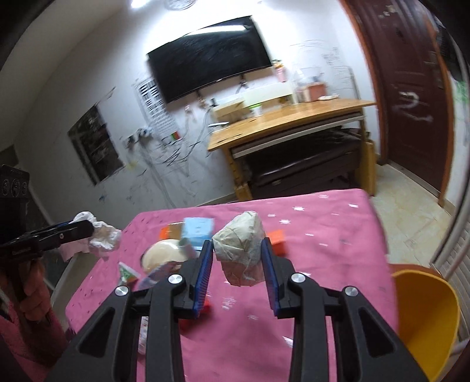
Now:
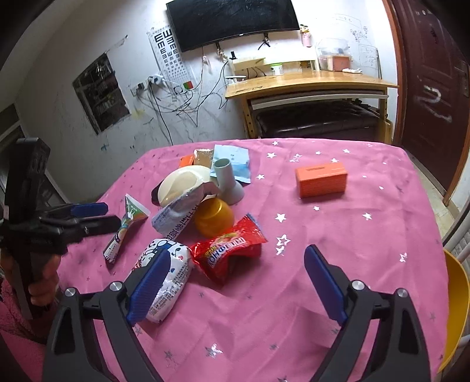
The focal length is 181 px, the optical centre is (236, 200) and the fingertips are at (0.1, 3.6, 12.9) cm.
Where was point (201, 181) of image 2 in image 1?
[170, 255]
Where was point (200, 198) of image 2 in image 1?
[168, 272]
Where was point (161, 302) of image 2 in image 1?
[145, 341]
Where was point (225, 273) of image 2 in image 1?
[186, 324]
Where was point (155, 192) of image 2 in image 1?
[141, 260]
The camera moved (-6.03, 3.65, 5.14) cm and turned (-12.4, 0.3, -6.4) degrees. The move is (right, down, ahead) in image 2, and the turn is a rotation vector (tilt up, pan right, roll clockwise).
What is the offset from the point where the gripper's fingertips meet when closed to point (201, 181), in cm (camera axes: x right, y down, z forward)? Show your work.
In image 1: (170, 255)
Lens distortion: too large to triangulate
Estimated depth ≈ 19.8 cm
Right of the camera = (x - centre x) · depth / focal length = (201 - 236) · 19.8 / 181 = -3.8 cm
Down from the camera = (y - centre y) · depth / focal length = (181 - 200) · 19.8 / 181 = -2.1 cm
Offset = (right, down, depth) - fingertips = (-3.8, -2.1, 19.8) - (0.1, 3.6, 12.9) = (-3.9, -5.7, 6.9) cm
Would the fingertips close on that exact spot? no
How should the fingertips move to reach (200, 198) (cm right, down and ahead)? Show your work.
In image 1: (168, 272)
Lens distortion: too large to triangulate
Estimated depth ≈ 16.7 cm
Right of the camera = (x - centre x) · depth / focal length = (200 - 236) · 16.7 / 181 = -3.3 cm
Down from the camera = (y - centre y) · depth / focal length = (198 - 200) · 16.7 / 181 = -0.2 cm
Offset = (right, down, depth) - fingertips = (-3.3, -0.2, 16.7) - (0.1, 3.6, 12.9) = (-3.4, -3.8, 3.8) cm
Would the fingertips close on that exact spot? no
